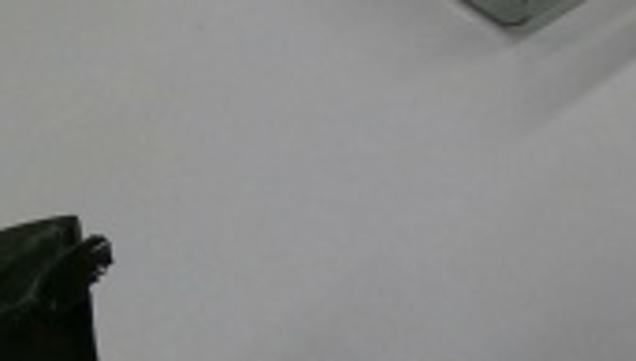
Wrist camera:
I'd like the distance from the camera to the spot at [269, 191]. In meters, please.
0.201

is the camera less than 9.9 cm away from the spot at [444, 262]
no

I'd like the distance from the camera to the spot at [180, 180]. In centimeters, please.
21.1

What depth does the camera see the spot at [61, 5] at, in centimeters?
28.0

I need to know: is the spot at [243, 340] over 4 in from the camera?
yes

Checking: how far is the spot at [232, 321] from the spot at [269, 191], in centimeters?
3.7

